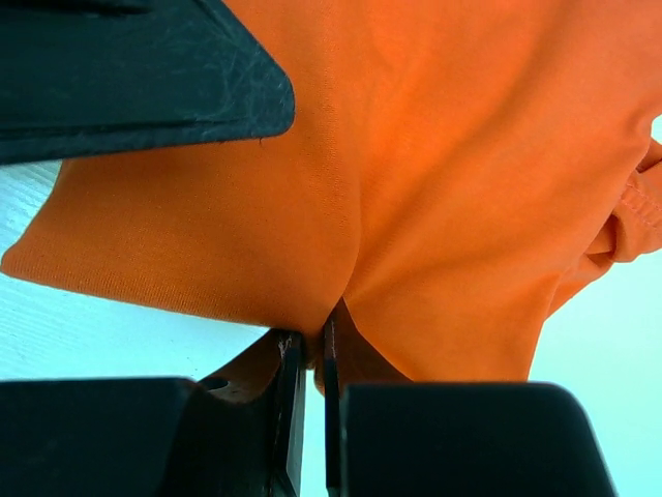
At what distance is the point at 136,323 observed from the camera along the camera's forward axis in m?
0.178

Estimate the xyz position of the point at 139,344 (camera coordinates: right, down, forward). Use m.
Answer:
(-0.086, 0.041, 0.181)

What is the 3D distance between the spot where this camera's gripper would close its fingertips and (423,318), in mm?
58

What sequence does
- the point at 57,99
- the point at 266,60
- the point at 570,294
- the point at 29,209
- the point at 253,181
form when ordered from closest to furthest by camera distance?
the point at 57,99 < the point at 266,60 < the point at 253,181 < the point at 29,209 < the point at 570,294

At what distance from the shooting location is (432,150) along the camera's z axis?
16.5 cm

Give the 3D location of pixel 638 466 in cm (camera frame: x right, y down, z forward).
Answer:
(21.9, 15.4, 29.1)

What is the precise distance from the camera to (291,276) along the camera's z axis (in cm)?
12.0

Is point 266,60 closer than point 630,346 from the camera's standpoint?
Yes

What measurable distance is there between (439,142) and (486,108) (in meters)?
0.025

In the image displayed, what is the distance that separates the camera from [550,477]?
1.15 inches

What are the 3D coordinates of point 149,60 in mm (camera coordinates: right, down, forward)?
(-32, -33, 70)

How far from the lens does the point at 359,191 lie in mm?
142

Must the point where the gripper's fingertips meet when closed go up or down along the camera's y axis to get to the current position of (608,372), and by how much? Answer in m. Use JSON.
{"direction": "down", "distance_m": 0.058}

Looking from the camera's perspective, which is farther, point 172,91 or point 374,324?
point 374,324

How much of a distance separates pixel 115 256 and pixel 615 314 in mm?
270

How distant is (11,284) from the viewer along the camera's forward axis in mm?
162

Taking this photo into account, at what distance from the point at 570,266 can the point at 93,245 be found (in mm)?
207

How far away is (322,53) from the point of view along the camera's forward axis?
0.415 feet

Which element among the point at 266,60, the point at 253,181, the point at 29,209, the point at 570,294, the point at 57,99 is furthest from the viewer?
the point at 570,294

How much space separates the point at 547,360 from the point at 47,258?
0.253 metres

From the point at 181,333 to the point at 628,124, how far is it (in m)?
0.226

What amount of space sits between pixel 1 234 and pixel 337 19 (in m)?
0.149

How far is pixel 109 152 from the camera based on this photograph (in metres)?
0.067

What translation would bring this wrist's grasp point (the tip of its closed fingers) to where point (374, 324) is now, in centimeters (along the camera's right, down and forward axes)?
(2.4, 1.3, 3.1)

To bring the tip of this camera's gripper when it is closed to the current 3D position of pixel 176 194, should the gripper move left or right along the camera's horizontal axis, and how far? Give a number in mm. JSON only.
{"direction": "left", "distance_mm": 36}

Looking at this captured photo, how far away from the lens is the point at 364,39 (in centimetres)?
13.7

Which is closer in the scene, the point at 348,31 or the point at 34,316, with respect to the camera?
the point at 348,31
